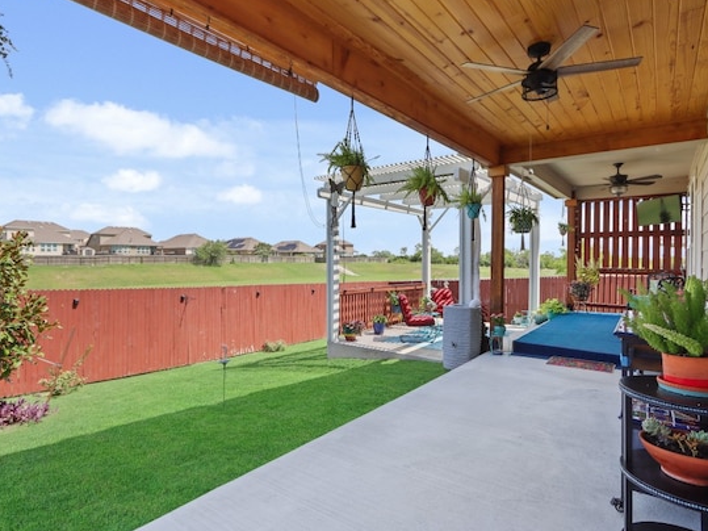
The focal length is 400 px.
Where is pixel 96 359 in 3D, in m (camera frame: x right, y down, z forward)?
(-4.00, 1.46, 6.18)

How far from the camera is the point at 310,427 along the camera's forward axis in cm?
348

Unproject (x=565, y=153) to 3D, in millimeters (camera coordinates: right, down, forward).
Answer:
(2827, -1500, 5318)

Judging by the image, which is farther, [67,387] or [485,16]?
[67,387]

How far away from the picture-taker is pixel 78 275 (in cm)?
716

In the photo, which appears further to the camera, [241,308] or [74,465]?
[241,308]

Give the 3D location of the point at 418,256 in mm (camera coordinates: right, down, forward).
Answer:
(1815, -239, 11206)

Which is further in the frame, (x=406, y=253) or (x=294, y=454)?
(x=406, y=253)

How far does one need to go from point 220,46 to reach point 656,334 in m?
2.67

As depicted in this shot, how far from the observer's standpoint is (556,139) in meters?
5.35

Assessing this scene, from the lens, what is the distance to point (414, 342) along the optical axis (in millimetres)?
6824

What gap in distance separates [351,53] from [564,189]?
7.06 meters

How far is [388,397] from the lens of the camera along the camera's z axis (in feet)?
14.0

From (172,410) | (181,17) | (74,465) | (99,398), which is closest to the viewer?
(181,17)

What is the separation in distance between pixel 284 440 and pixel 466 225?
4077 millimetres

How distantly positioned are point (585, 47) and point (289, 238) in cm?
1919

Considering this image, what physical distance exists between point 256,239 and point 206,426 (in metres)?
17.2

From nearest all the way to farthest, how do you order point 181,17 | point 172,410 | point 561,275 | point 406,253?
1. point 181,17
2. point 172,410
3. point 561,275
4. point 406,253

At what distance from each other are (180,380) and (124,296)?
181 centimetres

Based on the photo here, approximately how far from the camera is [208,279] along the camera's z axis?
38.6 feet

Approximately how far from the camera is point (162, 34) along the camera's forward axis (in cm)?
214

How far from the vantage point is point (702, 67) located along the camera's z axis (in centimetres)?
331

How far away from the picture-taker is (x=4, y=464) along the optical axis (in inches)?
121
